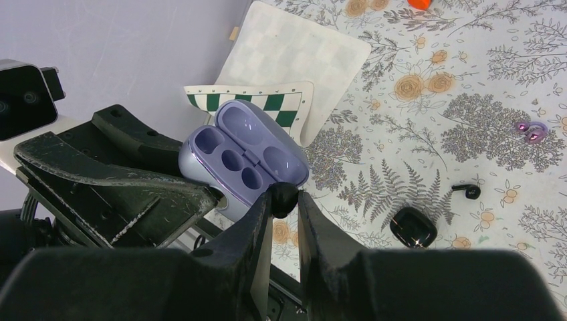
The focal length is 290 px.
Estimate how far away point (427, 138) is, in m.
0.390
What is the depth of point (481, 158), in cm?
35.2
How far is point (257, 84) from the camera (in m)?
0.579
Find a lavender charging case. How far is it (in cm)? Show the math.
Pixel: (241, 155)
Edge pixels: (216, 188), (280, 127)
Size in pixels = sqrt((280 - 216)^2 + (188 - 127)^2) = 88 px
True size ≈ 4.9 cm
Depth = focal length * true size / size in pixels = 290 * 4.9 / 88 = 16.1 cm
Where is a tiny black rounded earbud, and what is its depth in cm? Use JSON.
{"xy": [471, 188], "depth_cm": 34.3}
